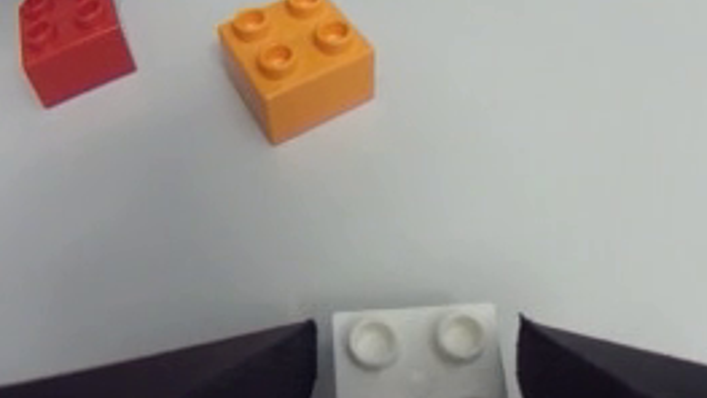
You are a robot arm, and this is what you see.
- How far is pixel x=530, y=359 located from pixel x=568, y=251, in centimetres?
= 3.6
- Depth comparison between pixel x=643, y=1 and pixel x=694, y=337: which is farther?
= pixel x=643, y=1
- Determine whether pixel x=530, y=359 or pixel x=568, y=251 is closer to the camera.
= pixel x=530, y=359
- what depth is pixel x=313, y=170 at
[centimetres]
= 15.6
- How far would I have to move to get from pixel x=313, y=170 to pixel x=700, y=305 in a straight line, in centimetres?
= 10.4
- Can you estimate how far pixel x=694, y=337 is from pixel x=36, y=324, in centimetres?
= 16.0
